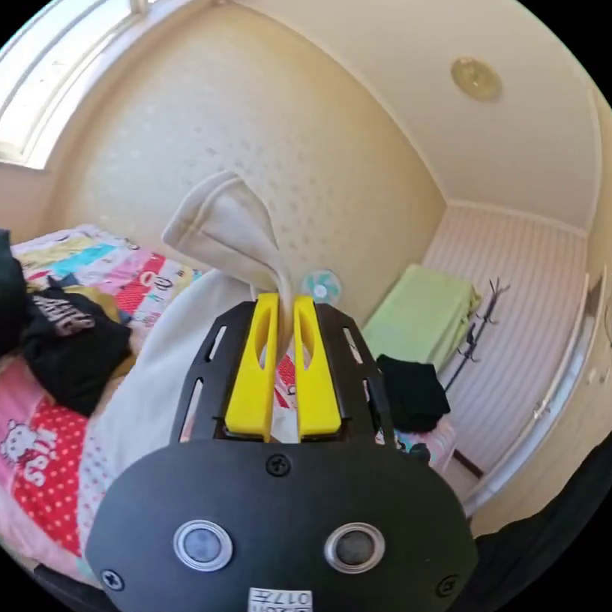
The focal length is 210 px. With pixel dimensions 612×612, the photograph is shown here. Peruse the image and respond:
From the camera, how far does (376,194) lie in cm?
191.0

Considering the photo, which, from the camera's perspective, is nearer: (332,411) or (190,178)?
(332,411)

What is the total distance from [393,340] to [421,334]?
0.324m

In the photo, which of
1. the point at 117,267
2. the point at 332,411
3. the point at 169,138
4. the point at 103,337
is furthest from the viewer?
the point at 169,138

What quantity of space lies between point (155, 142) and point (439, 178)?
312.5cm

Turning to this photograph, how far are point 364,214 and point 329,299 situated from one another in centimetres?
95.8

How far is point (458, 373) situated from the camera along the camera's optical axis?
1.909 metres

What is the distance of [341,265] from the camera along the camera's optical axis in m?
2.062

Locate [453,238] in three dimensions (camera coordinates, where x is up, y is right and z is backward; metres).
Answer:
(0.906, 2.039, -2.426)

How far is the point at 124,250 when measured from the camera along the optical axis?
0.961 metres

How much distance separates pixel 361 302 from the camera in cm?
241.6

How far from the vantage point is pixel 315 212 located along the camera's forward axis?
170.8 centimetres

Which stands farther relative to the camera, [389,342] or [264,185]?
[389,342]

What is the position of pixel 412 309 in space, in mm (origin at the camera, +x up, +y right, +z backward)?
(-44, 1234, -2279)

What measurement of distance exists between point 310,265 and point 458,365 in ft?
6.308

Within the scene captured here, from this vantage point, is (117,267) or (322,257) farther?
(322,257)

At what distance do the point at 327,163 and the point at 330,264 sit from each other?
0.919 m

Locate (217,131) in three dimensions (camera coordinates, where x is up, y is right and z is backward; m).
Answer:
(1.250, -0.616, -1.114)

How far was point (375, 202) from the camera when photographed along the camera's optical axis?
6.356ft

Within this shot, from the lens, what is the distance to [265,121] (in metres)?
1.218

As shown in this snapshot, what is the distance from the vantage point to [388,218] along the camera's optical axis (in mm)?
2098

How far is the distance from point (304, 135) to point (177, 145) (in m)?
0.988

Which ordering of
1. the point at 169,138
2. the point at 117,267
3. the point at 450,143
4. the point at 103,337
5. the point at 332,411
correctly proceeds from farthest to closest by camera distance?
the point at 450,143
the point at 169,138
the point at 117,267
the point at 103,337
the point at 332,411
